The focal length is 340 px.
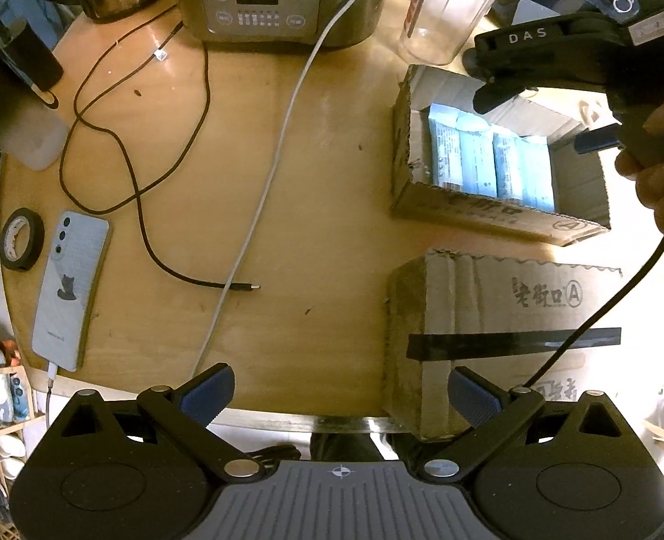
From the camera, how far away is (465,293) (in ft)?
0.73

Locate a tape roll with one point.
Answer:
(21, 238)

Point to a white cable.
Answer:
[276,157]

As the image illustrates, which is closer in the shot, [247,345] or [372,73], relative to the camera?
[247,345]

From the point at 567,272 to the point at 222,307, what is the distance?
0.31 m

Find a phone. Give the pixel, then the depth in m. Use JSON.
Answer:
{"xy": [71, 293], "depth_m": 0.267}

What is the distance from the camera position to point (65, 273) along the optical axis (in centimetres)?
26.9

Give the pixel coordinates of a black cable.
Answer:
(136, 193)

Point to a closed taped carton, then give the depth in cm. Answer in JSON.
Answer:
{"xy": [502, 320], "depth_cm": 22.3}

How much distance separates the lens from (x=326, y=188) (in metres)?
0.32

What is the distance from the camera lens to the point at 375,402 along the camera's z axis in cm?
29.1

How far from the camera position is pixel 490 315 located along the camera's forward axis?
0.22 meters

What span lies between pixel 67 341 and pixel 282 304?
0.23 m

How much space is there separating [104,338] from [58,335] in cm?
5.9

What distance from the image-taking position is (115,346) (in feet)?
0.90

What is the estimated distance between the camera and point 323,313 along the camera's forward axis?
11.79 inches

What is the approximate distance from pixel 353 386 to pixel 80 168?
1.255 ft

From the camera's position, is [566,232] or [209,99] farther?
[209,99]

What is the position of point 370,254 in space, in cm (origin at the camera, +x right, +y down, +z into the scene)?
(3.5, -1.4, 31.2)

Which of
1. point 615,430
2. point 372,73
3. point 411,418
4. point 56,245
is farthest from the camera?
point 372,73

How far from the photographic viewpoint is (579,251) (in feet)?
1.11

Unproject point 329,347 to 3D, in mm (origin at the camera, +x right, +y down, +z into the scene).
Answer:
(-2, 69, 295)
